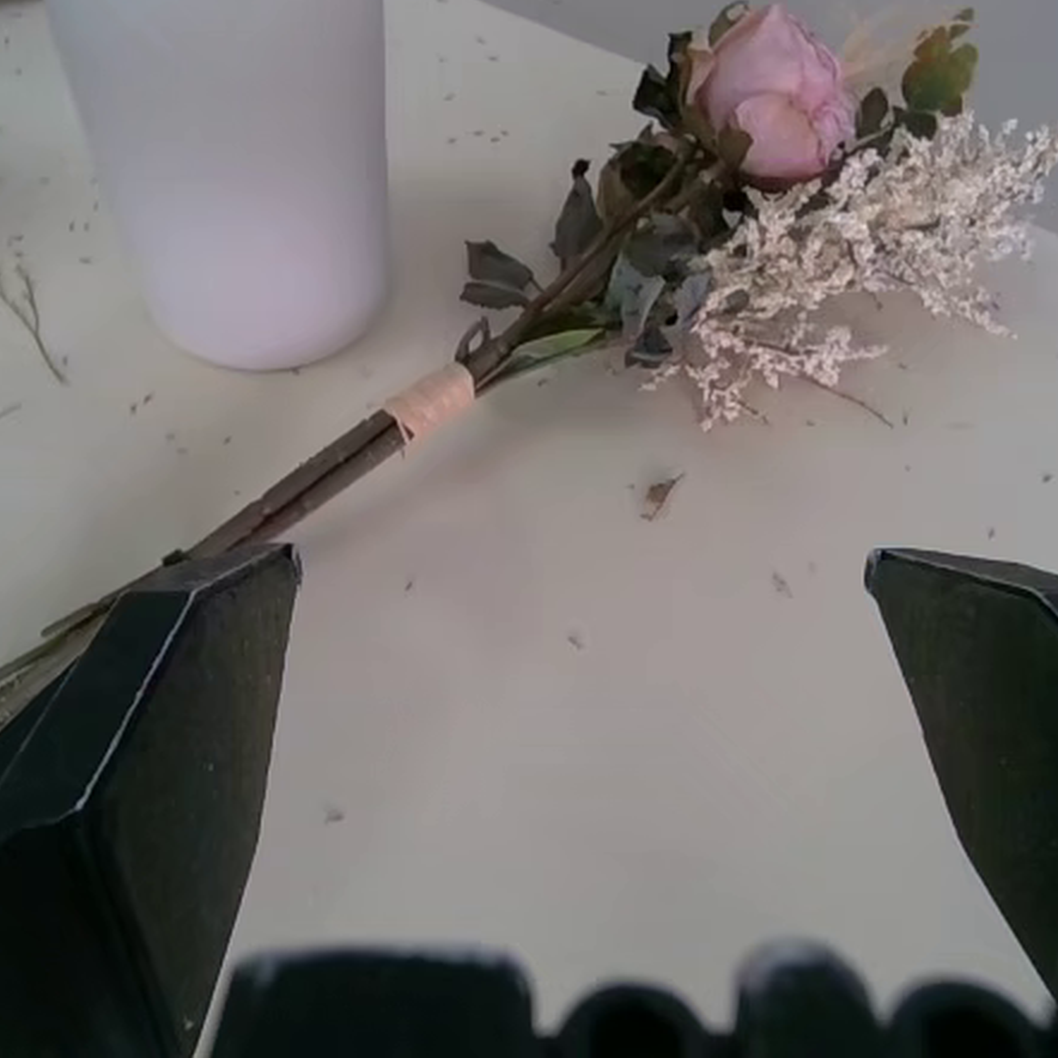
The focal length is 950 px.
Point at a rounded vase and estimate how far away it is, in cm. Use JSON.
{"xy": [219, 123], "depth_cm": 21.1}
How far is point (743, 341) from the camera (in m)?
0.26
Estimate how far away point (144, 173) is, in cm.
22.6
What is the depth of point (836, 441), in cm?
27.6
